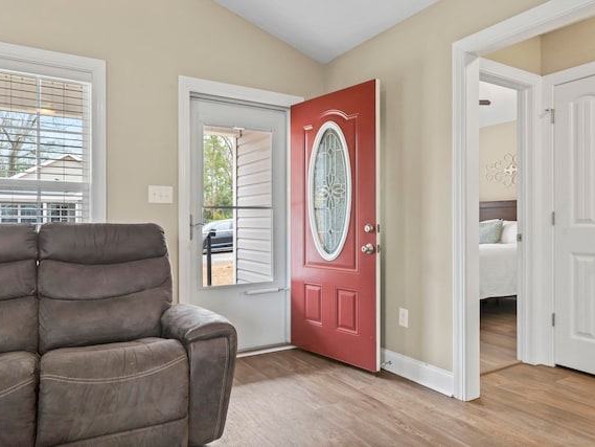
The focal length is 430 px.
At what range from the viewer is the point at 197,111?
318 cm

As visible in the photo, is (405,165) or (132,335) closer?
(132,335)

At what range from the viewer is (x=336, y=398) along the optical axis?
251 cm

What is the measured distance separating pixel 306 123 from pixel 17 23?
1.96m

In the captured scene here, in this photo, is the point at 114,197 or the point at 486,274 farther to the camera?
the point at 486,274

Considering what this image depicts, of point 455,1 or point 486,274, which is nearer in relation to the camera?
point 455,1

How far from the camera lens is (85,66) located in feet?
8.86

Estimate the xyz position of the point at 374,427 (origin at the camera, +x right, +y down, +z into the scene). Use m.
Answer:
(0.39, 1.02, 2.15)

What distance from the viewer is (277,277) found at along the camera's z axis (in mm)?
3558

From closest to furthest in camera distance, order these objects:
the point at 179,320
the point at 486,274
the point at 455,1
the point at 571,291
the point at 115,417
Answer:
the point at 115,417 < the point at 179,320 < the point at 455,1 < the point at 571,291 < the point at 486,274

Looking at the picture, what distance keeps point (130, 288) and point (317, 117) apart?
1824 millimetres

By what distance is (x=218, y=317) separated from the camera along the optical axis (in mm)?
2048

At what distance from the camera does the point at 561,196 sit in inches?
122

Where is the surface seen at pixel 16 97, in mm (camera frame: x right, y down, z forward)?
(-1686, -752, 2556)

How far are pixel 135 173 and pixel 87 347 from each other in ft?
4.09

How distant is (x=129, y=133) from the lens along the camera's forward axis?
2.85m

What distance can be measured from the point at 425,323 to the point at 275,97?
80.5 inches

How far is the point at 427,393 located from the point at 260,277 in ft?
4.96

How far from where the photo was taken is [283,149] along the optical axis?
3.58m

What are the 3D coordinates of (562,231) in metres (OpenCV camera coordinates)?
(1.91, 0.06, 3.10)

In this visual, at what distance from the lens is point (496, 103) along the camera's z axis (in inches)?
212

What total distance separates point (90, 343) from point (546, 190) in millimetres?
3168

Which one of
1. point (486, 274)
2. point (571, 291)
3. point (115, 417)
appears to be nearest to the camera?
point (115, 417)
